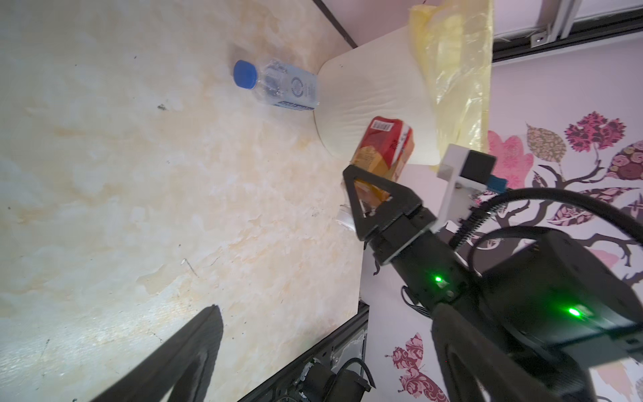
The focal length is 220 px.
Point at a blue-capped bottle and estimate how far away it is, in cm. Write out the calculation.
Position in the image: (282, 85)
Edges: (233, 73), (316, 91)
Span in the image = √((316 − 233)² + (91 − 73)²) = 85 px
True span ≈ 13.8 cm
Depth = focal length × true span ÷ span in the image = 220 × 13.8 ÷ 85 = 35.7 cm
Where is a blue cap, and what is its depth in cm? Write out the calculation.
Position in the image: (246, 76)
Edges: (233, 71), (257, 77)
Span in the image = √((257 − 233)² + (77 − 71)²) = 25 px
True span ≈ 3.3 cm
Depth = focal length × true span ÷ span in the image = 220 × 3.3 ÷ 25 = 29.0 cm
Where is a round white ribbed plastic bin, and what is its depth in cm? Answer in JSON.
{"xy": [371, 81], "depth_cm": 38.1}
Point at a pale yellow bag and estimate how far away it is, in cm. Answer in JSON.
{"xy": [452, 29], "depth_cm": 29.5}
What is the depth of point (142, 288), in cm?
26.0
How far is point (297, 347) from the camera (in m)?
0.486
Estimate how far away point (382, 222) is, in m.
0.216
